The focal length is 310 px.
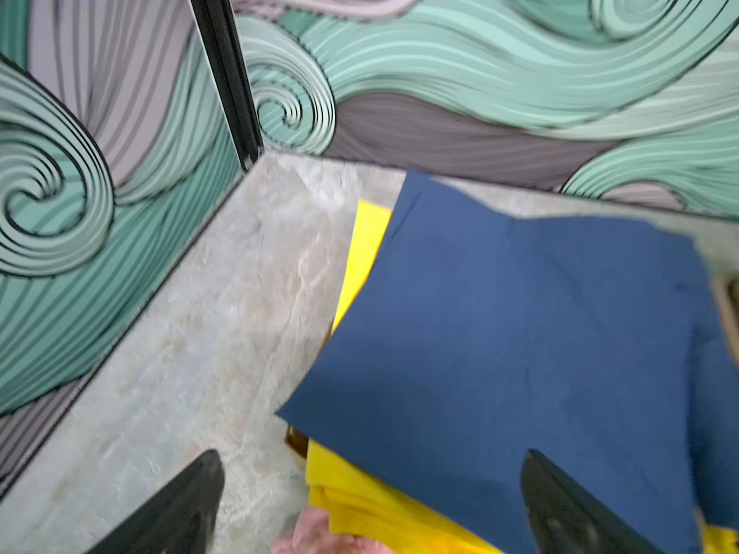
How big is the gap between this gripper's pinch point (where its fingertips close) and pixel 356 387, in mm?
82

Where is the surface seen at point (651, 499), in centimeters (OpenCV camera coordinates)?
(14.1, 10.4, 15.2)

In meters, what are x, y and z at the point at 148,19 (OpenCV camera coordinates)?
(-0.206, -0.225, 0.297)

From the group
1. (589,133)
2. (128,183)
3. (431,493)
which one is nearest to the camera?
(431,493)

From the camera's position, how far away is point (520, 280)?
234 millimetres

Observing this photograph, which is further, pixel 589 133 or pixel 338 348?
pixel 589 133

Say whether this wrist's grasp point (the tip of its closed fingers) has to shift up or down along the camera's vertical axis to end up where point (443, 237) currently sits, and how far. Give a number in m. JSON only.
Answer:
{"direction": "up", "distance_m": 0.082}

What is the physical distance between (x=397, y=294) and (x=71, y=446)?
24.3 centimetres

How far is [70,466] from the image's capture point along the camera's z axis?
0.202m

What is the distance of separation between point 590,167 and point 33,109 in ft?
1.823

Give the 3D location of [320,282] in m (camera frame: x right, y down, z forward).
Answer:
(-0.047, 0.006, 0.298)

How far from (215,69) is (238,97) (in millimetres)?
36

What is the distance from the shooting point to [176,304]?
0.280m

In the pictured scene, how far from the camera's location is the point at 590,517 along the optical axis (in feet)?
0.215

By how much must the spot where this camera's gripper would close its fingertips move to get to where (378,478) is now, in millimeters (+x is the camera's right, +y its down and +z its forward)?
(4, 35, 50)

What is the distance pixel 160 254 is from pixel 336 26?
1.027 feet

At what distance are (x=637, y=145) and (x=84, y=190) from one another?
1.910 ft

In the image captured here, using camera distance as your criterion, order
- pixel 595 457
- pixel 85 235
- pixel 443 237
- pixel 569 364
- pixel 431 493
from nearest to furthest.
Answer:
pixel 431 493 → pixel 595 457 → pixel 569 364 → pixel 443 237 → pixel 85 235

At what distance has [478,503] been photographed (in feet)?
0.479

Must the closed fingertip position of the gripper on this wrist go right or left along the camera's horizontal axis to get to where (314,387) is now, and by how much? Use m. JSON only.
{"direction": "left", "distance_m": 0.031}

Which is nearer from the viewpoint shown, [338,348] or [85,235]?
[338,348]

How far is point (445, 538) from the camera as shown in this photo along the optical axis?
141 millimetres

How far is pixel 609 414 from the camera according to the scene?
176 millimetres

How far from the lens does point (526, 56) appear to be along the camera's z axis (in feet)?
1.128

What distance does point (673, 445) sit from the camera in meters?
0.162

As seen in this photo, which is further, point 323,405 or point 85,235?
point 85,235

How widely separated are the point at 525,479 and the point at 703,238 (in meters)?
0.436
